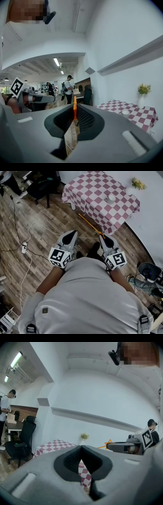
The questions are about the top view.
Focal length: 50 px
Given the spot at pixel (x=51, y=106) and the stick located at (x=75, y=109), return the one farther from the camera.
The spot at pixel (x=51, y=106)
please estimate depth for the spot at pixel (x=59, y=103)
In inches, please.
116.7in
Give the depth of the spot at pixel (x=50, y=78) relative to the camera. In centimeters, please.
505.7cm
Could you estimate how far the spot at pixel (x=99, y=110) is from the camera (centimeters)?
8.0cm
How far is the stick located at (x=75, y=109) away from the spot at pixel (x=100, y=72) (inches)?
53.7in
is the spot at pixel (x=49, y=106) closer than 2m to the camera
Nope
